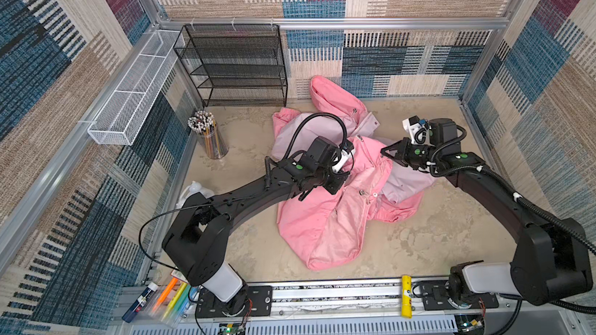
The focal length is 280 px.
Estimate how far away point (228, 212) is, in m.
0.465
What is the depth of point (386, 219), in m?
0.865
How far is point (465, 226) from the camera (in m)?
0.872
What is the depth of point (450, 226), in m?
0.877
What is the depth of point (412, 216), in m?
0.881
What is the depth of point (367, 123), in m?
1.068
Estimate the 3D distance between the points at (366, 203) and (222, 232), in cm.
46.4
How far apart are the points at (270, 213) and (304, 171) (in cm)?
35.3
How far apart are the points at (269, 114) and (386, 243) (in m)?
0.672
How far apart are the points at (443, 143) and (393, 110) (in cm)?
53.7
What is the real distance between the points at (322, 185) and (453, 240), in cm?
46.1
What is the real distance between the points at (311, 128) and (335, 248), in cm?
43.4
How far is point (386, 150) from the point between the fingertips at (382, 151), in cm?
1.6
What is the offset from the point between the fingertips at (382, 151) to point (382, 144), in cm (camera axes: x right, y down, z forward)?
0.3, -2.1, 0.4
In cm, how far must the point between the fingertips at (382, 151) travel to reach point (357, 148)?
7.5
